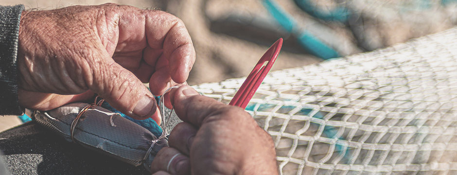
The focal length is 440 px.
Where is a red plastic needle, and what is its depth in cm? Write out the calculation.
Position in the image: (256, 76)
Endpoints: (236, 105), (282, 38)
Size in pixels = √((282 - 236)² + (105 - 38)²) = 81 px
True size ≈ 6.0 cm
Depth = focal length × true size / size in pixels = 440 × 6.0 / 81 = 32.6 cm
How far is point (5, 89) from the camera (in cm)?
32.4
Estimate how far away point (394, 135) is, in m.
0.431
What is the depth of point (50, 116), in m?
0.354
